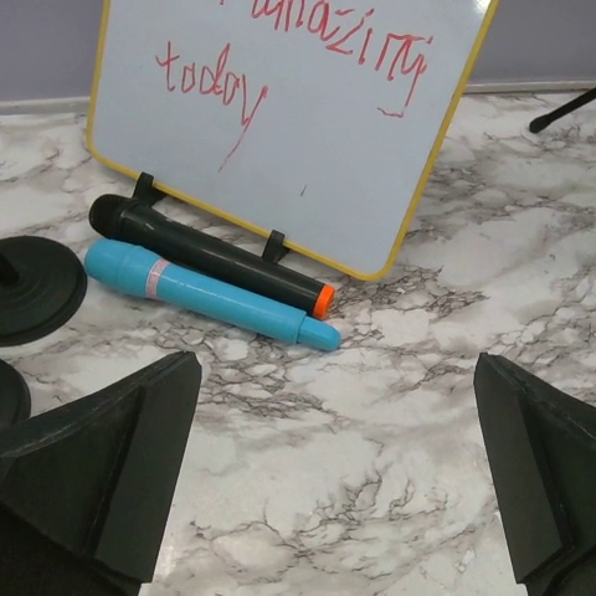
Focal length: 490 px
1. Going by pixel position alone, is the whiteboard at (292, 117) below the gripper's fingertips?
No.
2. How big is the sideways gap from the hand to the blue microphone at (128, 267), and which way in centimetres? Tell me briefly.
Probably 19.3 cm to the left.
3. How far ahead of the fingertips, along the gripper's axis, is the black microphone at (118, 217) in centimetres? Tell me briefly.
Around 26.5 cm forward.
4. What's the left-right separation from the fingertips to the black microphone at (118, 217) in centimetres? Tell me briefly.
About 21.3 cm to the left, I think.
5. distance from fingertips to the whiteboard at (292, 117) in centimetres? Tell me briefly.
The fingertips are 34.9 cm from the whiteboard at (292, 117).
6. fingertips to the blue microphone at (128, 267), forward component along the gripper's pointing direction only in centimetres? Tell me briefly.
Still 21.5 cm.
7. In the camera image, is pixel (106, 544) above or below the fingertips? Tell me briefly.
In the camera image, pixel (106, 544) is below the fingertips.
